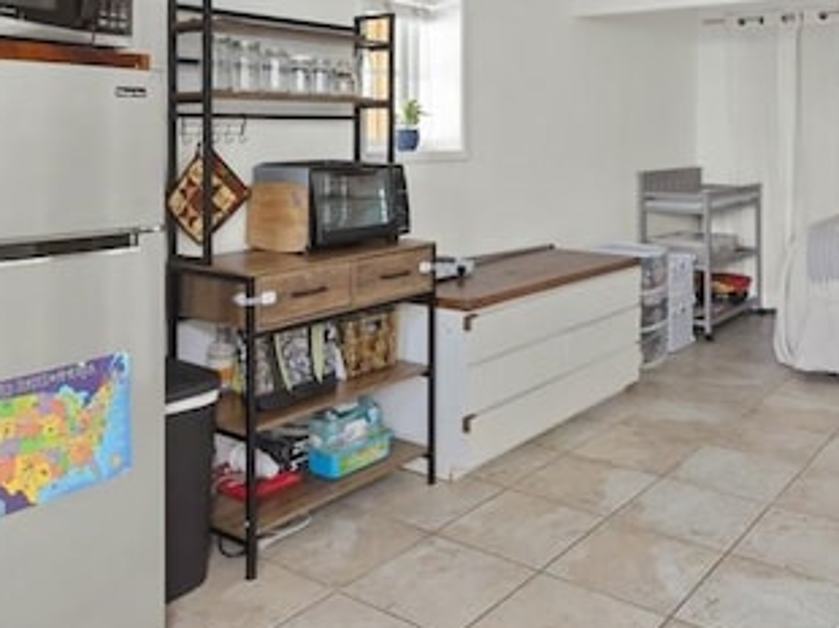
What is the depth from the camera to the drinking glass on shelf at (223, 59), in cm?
301.8
